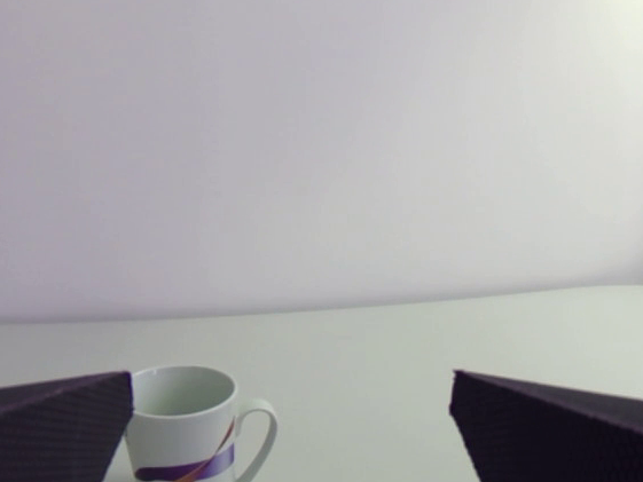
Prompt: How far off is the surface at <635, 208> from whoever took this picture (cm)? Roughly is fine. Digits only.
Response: 95

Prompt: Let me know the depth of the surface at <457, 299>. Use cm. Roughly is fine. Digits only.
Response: 85

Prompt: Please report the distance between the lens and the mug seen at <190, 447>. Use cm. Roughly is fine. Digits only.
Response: 29

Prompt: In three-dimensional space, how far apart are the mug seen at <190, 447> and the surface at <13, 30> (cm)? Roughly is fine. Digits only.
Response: 70

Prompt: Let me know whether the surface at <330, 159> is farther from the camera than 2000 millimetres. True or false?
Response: false

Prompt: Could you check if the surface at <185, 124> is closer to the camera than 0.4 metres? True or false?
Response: false

